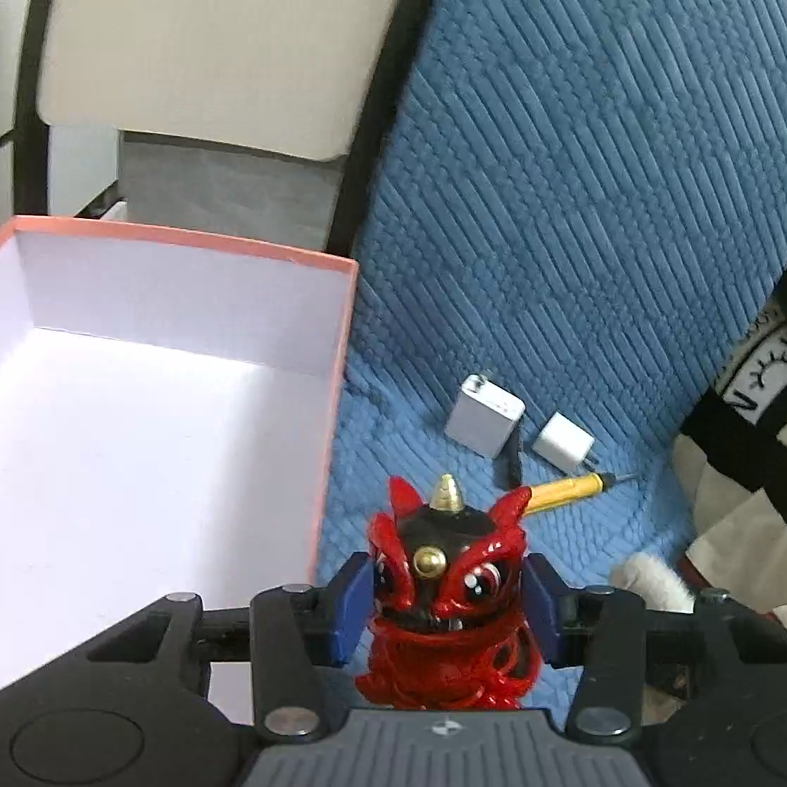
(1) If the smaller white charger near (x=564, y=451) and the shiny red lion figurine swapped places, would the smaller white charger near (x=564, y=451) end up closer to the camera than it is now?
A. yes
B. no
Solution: A. yes
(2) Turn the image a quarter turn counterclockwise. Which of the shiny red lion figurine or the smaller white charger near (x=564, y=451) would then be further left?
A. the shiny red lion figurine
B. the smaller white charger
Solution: B. the smaller white charger
